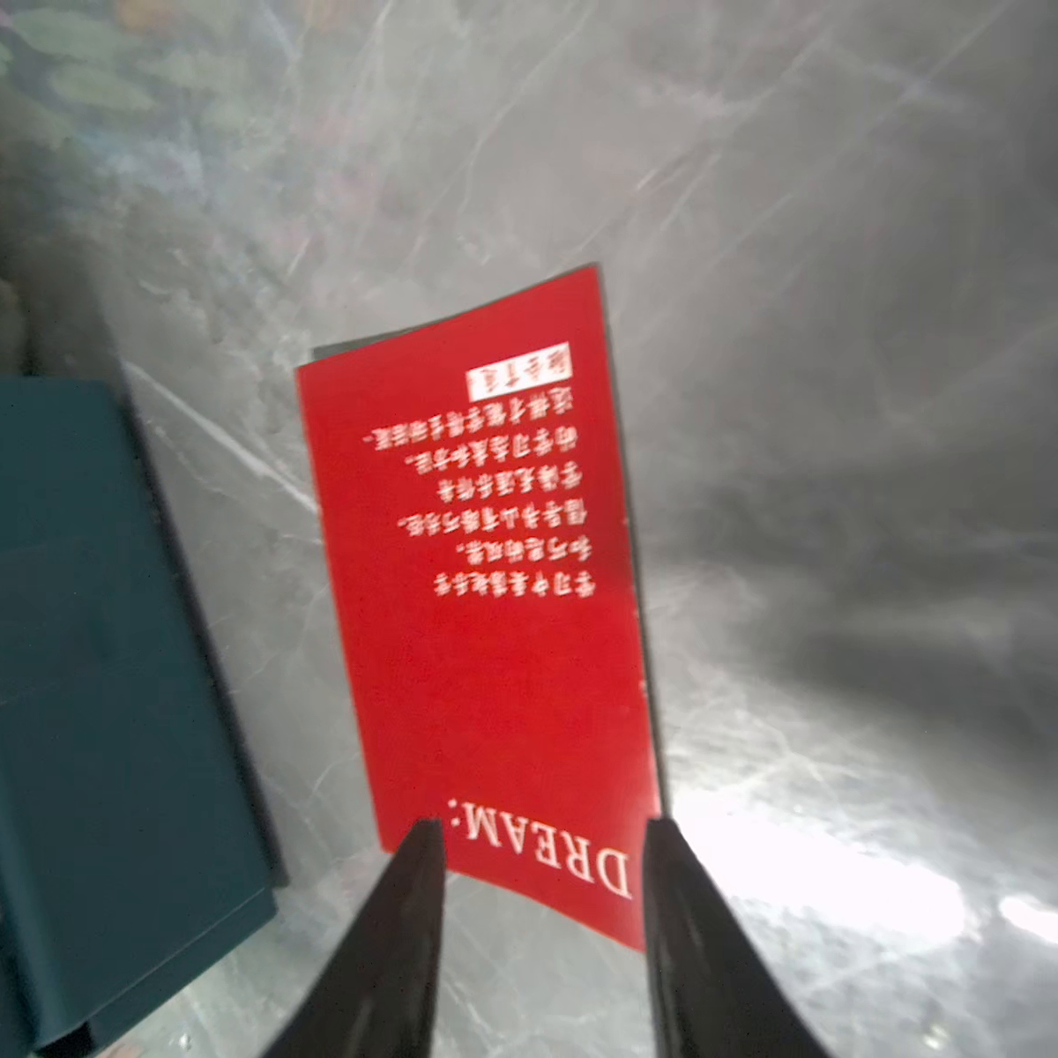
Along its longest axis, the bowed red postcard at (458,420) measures 141 mm.
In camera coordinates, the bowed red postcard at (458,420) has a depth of 148 mm.
